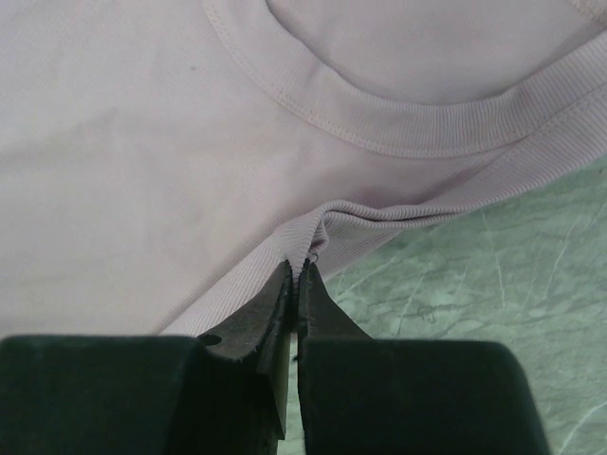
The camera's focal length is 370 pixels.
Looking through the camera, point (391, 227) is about 18.0 cm away.
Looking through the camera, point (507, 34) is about 16.4 cm away.
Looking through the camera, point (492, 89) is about 17.2 cm away.
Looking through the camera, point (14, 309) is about 19.8 cm away.
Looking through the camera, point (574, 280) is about 20.6 cm away.
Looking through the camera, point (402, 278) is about 20.1 cm away.
